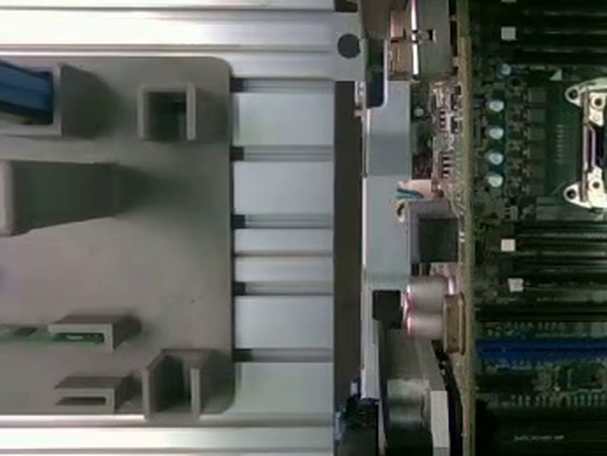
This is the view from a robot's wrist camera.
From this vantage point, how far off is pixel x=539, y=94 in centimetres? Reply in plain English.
Pixel x=539, y=94 sits about 36.8 cm away.
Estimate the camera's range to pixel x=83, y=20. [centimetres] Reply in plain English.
Pixel x=83, y=20 sits about 41.3 cm away.
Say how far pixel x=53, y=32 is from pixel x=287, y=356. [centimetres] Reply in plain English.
That's roughly 23.2 cm.
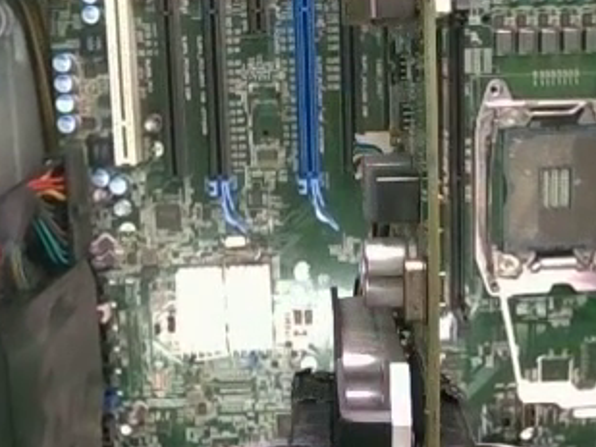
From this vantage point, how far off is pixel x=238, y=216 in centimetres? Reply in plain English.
Pixel x=238, y=216 sits about 35.7 cm away.
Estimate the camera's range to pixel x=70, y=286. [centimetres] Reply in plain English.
Pixel x=70, y=286 sits about 31.5 cm away.
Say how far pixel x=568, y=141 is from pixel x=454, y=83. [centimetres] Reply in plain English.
That's roughly 6.1 cm.
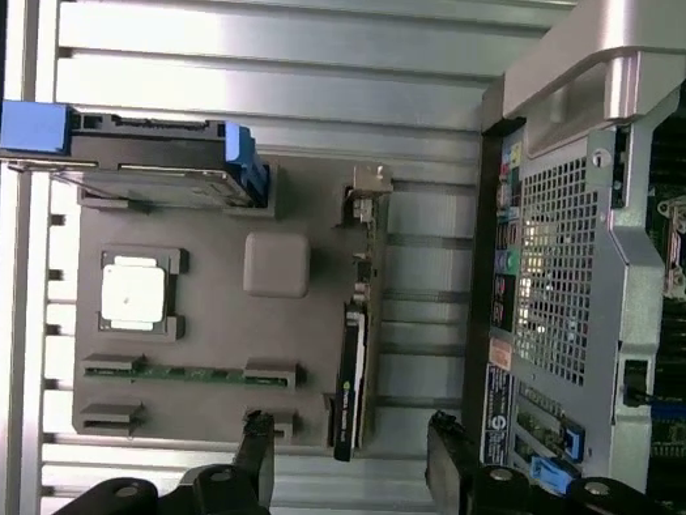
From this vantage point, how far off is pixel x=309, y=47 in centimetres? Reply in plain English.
Pixel x=309, y=47 sits about 37.6 cm away.
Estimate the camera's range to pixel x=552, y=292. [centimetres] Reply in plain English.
Pixel x=552, y=292 sits about 28.0 cm away.
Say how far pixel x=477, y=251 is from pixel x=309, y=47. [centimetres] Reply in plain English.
That's roughly 19.0 cm.
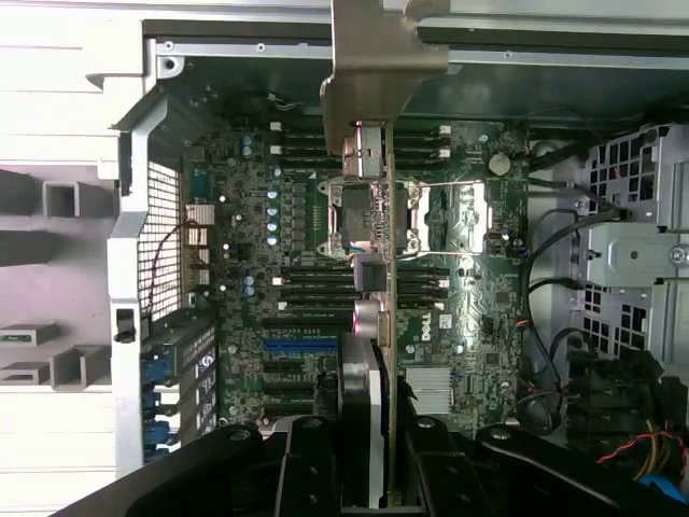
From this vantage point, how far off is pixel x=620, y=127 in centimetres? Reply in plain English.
Pixel x=620, y=127 sits about 37.4 cm away.
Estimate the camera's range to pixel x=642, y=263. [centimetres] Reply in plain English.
Pixel x=642, y=263 sits about 31.4 cm away.
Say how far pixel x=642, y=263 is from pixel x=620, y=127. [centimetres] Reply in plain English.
That's roughly 13.7 cm.
